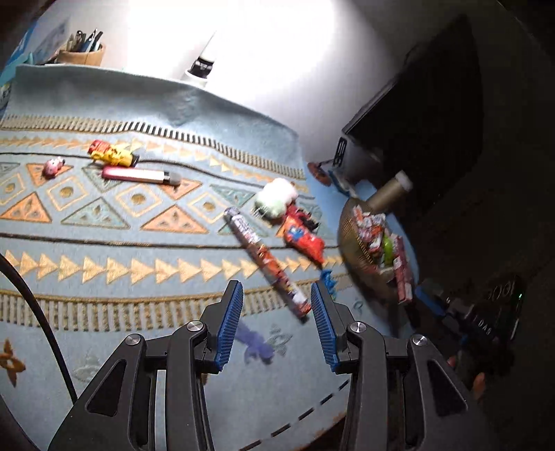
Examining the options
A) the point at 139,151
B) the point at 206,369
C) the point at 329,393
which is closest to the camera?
the point at 206,369

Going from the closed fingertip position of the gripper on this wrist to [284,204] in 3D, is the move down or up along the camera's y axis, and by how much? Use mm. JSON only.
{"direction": "up", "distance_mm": 81}

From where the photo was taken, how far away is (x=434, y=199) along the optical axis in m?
0.94

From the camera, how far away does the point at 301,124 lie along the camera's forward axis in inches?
19.58

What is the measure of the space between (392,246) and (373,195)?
295 mm

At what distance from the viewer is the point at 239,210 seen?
0.32 m

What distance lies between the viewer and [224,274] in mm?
238

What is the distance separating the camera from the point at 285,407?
0.17 meters

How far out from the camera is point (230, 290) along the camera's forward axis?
0.352 ft

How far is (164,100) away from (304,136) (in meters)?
0.38

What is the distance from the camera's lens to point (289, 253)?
0.33m

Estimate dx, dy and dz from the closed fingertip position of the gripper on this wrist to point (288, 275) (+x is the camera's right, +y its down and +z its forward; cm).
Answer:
(1.8, 2.7, 16.9)

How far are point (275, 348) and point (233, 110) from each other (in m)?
0.39

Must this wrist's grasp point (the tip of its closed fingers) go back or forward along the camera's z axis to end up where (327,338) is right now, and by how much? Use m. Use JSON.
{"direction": "back", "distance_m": 0.050}

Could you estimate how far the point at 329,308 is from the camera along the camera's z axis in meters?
0.09

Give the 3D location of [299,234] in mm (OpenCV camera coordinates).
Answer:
(38, 5, 338)

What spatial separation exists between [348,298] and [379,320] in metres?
0.10

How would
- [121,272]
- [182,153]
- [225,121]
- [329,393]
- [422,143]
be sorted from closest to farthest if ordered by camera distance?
[121,272] < [329,393] < [182,153] < [225,121] < [422,143]

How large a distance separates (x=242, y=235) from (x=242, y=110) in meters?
0.25

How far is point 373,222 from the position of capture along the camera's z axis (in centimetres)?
42.8

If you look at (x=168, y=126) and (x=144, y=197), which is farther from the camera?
(x=168, y=126)

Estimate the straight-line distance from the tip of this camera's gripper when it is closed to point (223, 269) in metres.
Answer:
0.13

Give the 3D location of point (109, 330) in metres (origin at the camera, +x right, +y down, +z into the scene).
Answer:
(-0.142, 0.084, 0.127)

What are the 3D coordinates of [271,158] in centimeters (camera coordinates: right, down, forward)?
(-0.8, -16.6, 46.3)

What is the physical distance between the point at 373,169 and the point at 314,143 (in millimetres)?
321

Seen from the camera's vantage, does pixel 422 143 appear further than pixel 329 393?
Yes

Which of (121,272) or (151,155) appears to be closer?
(121,272)
